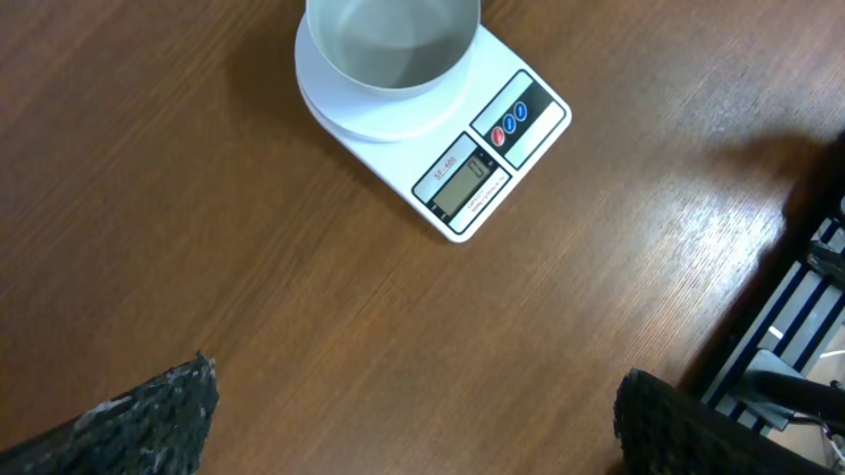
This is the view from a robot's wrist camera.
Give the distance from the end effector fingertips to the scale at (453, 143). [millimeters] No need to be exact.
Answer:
280 millimetres
